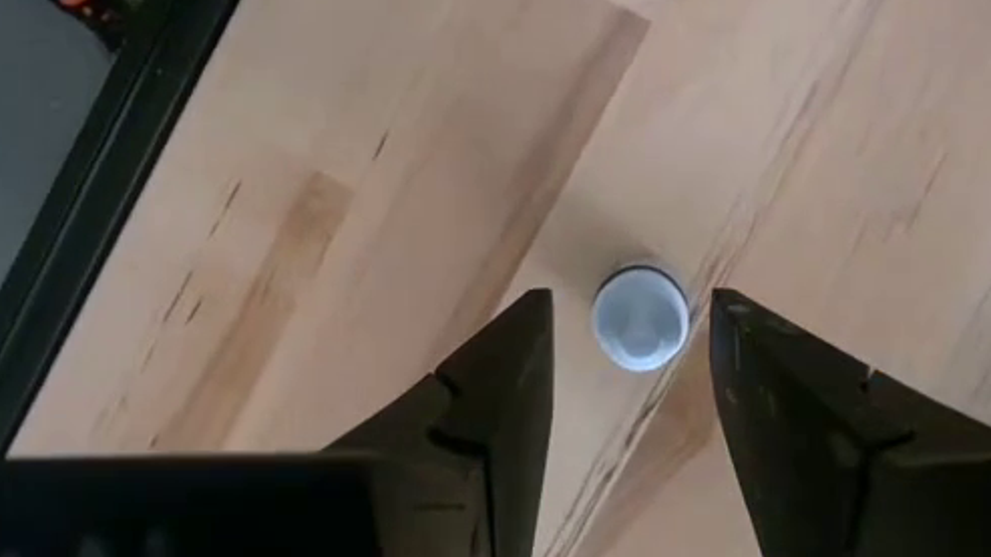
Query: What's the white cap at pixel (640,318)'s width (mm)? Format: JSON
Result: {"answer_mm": 19}
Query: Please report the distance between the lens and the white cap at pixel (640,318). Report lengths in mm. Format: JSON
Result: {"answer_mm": 120}
